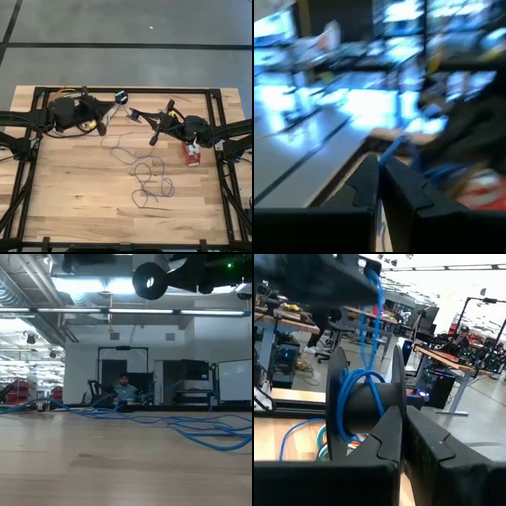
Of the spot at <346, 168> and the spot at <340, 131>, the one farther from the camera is the spot at <340, 131>.
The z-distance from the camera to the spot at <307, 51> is two hundred fifty-four centimetres.
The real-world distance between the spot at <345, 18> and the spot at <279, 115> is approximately one hundred sixty-five centimetres.
